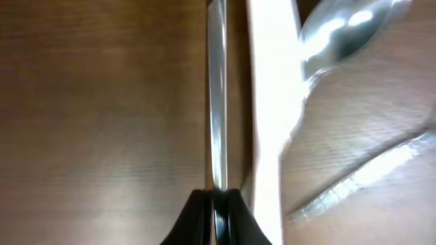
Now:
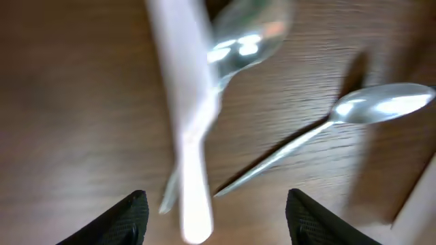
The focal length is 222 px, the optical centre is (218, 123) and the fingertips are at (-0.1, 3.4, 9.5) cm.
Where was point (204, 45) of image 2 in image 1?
[297, 36]
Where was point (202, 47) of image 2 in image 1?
[296, 39]
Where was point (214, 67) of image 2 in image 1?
[302, 65]
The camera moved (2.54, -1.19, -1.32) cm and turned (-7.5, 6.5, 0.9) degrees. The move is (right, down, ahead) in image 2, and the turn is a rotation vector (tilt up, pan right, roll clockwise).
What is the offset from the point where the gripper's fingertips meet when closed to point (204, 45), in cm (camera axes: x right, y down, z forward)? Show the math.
In image 1: (297, 36)
Lens distortion: small
With the camera's turn undone = (297, 36) rotated by (7.5, -6.5, -0.9) degrees = (272, 3)
Disparity in x = 272 - 204 = 68 px
Pixels from centre = 272 - 218 = 54 px
Depth = (focal length * move right - pixels from centre * move ahead) / disparity = (222 * 2.54 - 54 * (-1.32)) / 68 = (563.88 - (-71.28)) / 68 = 635.16 / 68 = 9.3 cm
Right of the camera = (x - centre x) * depth / focal length = (204 - 218) * 9.3 / 222 = -0.6 cm
Down from the camera = (y - centre y) * depth / focal length = (45 - 123) * 9.3 / 222 = -3.3 cm
Offset = (right, down, depth) - fingertips = (-0.6, -3.3, 9.3) - (-0.1, 3.4, 9.5) = (-0.5, -6.7, -0.2) cm
Between the fingers? no
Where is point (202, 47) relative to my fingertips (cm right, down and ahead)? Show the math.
In image 1: (296, 39)
Lens distortion: small
With the camera's turn undone = (296, 39) rotated by (7.5, -6.5, -0.9) degrees = (271, 6)
Disparity in x = 271 - 202 = 69 px
Pixels from centre = 271 - 218 = 53 px
Depth = (focal length * move right - pixels from centre * move ahead) / disparity = (222 * 2.54 - 53 * (-1.32)) / 69 = (563.88 - (-69.96)) / 69 = 633.84 / 69 = 9.2 cm
Right of the camera = (x - centre x) * depth / focal length = (202 - 218) * 9.2 / 222 = -0.7 cm
Down from the camera = (y - centre y) * depth / focal length = (47 - 123) * 9.2 / 222 = -3.1 cm
Offset = (right, down, depth) - fingertips = (-0.7, -3.1, 9.2) - (-0.1, 3.4, 9.5) = (-0.6, -6.5, -0.3) cm
Between the fingers? no
